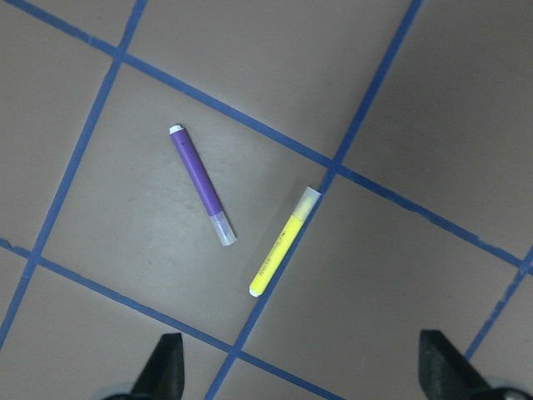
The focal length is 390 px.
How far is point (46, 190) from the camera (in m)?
0.393
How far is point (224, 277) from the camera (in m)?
0.409
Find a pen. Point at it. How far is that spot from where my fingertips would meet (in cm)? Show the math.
Where the fingertips would meet: at (298, 339), depth: about 16.0 cm
Pen: at (180, 137), depth: about 37.7 cm
Forward = object depth - fingertip depth = 37.7 - 16.0 = 21.7 cm
Right of the fingertips: about -10.0 cm
Down from the fingertips: about -11.9 cm
Straight-line distance = sqrt(forward^2 + right^2 + down^2) = sqrt(21.7^2 + (-10.0)^2 + (-11.9)^2) = 26.7 cm
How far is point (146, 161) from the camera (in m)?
0.389
